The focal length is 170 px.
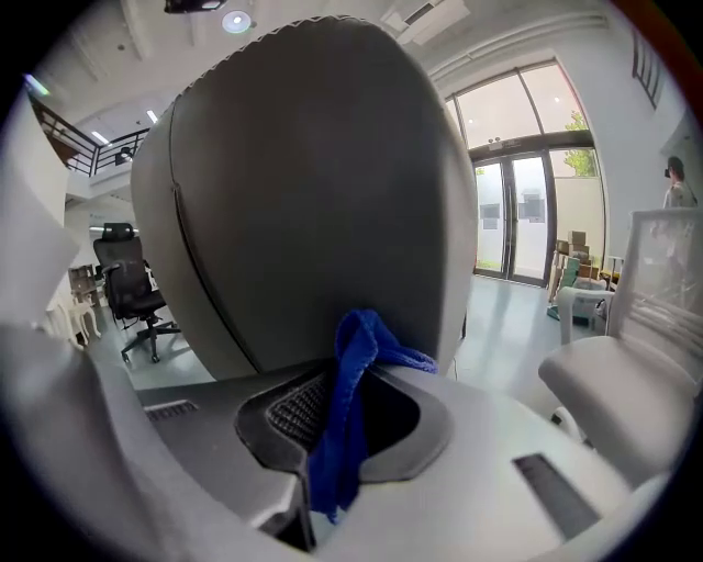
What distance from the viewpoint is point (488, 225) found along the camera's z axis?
9.451 ft

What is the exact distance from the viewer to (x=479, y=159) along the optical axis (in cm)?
261.0

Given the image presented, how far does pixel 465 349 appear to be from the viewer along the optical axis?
998mm

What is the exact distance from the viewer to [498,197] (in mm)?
2558

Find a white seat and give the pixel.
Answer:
(615,384)

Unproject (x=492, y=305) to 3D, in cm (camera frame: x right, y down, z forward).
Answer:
(175.3, 34.3, 168.2)

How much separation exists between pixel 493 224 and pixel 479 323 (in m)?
2.77

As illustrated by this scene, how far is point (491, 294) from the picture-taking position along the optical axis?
205.1cm

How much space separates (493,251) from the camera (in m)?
2.88

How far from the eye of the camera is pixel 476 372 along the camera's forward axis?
77.0 cm

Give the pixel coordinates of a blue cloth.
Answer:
(343,417)

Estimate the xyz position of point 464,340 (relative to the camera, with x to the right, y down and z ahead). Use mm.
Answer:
(875, 488, 1100)

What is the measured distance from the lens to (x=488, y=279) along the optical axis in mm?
2904
